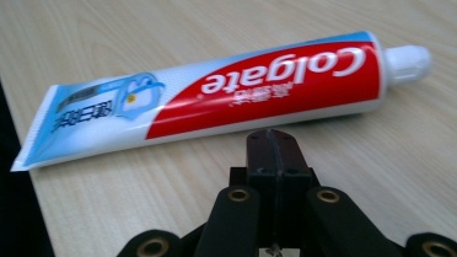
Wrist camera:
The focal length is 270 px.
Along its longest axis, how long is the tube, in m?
My estimate is 0.213 m.

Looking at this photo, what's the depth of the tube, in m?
Approximately 0.124 m.

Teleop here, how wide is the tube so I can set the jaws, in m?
I'd say 0.036 m.

